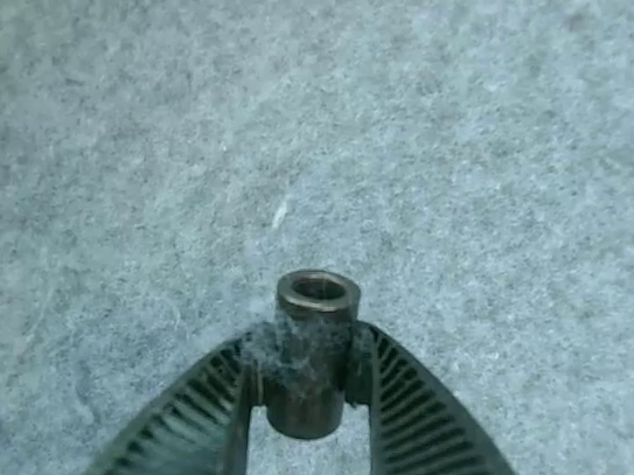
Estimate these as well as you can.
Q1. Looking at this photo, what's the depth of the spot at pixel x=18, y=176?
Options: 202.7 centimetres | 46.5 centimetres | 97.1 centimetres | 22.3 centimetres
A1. 22.3 centimetres

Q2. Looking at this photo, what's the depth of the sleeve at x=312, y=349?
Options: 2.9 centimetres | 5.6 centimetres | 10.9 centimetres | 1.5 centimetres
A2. 10.9 centimetres

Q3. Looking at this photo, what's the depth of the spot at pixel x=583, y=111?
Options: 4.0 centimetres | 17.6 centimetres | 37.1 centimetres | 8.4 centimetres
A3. 17.6 centimetres

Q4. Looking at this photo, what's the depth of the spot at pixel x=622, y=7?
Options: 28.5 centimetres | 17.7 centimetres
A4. 17.7 centimetres

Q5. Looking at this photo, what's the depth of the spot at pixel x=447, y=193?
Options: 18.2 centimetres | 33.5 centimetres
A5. 18.2 centimetres

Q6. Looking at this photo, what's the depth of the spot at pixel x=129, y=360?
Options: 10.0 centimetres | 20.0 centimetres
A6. 20.0 centimetres

